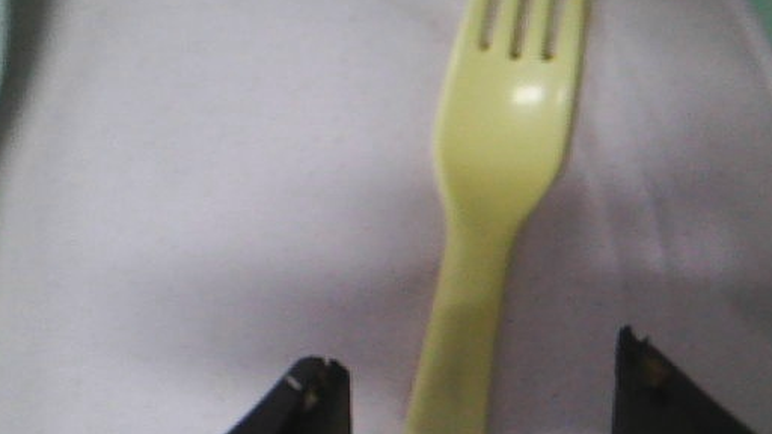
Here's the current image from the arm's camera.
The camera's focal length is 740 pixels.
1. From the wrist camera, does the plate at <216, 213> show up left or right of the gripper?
left
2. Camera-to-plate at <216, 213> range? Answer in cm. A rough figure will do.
16 cm
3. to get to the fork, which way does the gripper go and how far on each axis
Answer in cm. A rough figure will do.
right by 0 cm, up by 3 cm, forward by 4 cm
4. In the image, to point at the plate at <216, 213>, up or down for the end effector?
up
